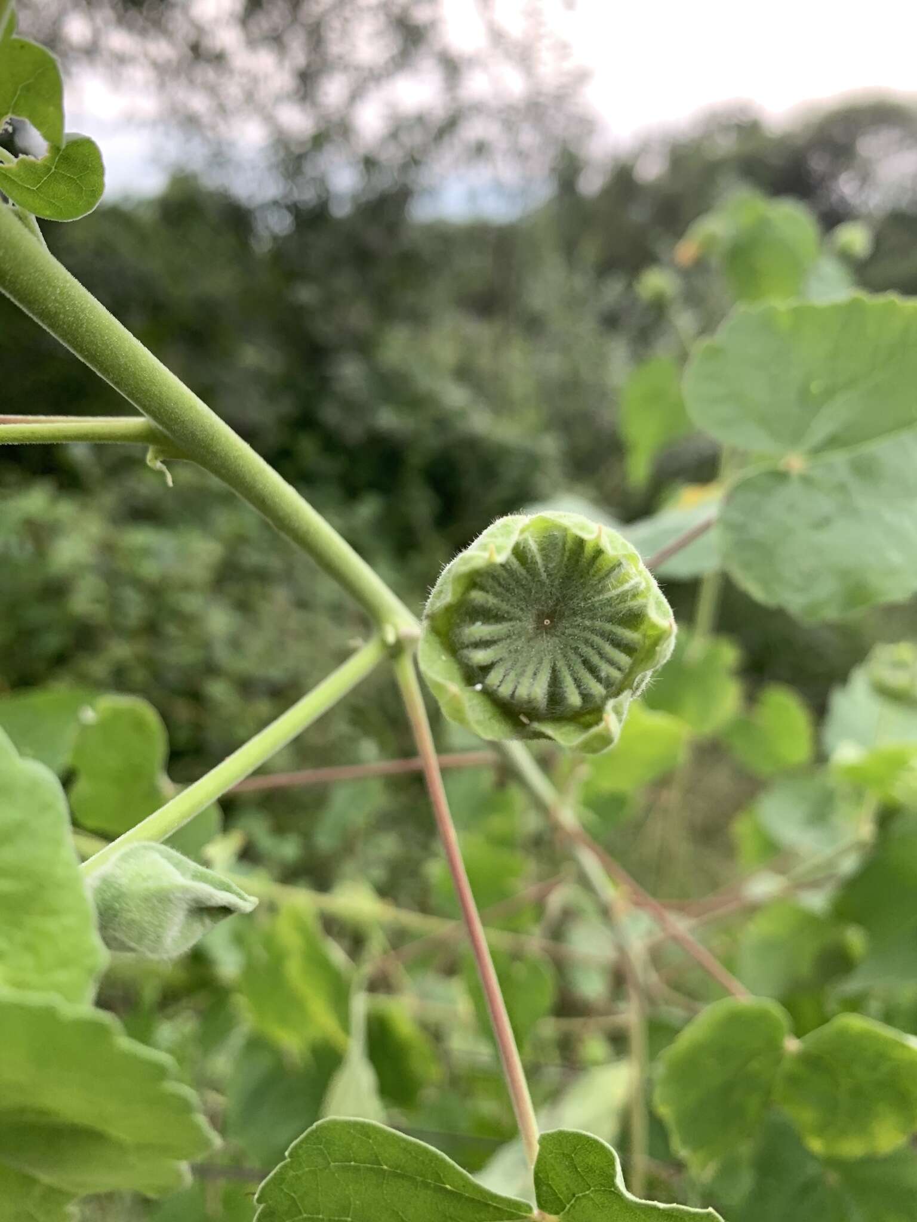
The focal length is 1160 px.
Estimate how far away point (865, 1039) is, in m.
0.11
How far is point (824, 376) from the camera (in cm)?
12.1
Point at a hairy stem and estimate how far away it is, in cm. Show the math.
Location: (468, 907)
Edge pixels: (402, 654), (535, 1160)
Size in pixels = √((535 − 402)² + (1160 − 654)²) = 523 px
Real size ≈ 4.4 cm
Depth = focal length × real size ÷ size in pixels = 1160 × 4.4 ÷ 523 = 9.8 cm
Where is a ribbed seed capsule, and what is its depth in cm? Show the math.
Location: (545, 630)
Edge pixels: (423, 670), (660, 594)
Size in pixels = √((660 − 423)² + (670 − 594)²) = 249 px
Real size ≈ 1.9 cm
Depth = focal length × real size ÷ size in pixels = 1160 × 1.9 ÷ 249 = 8.9 cm
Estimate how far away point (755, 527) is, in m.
0.12
